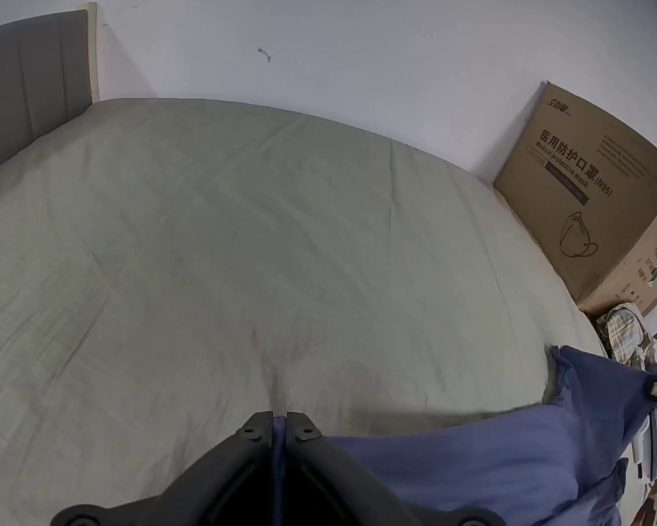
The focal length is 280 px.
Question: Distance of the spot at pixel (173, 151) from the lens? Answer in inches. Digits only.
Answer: 16.4

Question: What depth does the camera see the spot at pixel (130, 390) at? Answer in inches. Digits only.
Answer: 6.0

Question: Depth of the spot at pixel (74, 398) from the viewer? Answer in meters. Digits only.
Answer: 0.128

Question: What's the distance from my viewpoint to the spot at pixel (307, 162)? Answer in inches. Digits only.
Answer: 19.9

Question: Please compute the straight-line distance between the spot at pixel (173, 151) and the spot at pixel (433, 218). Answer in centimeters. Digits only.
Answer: 48.8

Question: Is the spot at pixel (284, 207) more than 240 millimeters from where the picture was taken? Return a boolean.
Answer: True

